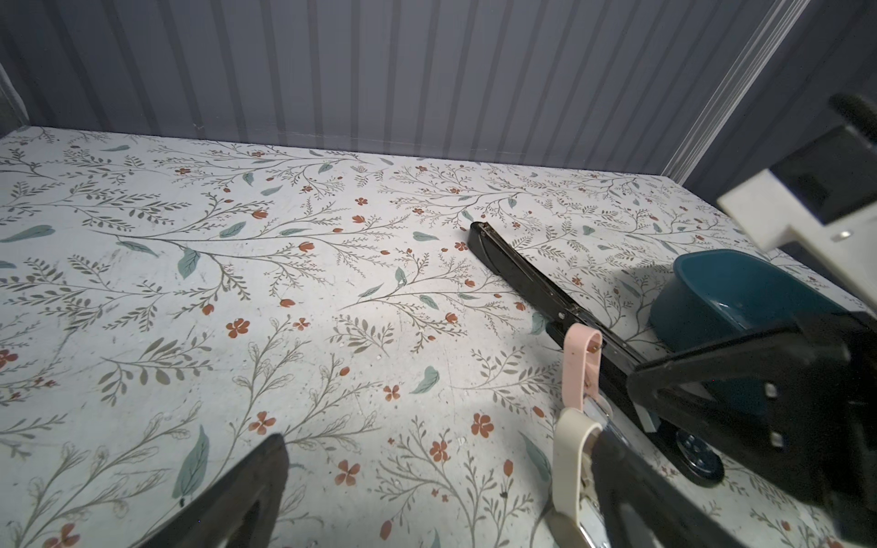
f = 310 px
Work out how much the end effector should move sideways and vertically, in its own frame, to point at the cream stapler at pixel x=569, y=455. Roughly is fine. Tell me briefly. Shift 7 centimetres to the right and 6 centimetres down.
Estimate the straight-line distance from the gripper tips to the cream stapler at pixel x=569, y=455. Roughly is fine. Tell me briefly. roughly 10 centimetres
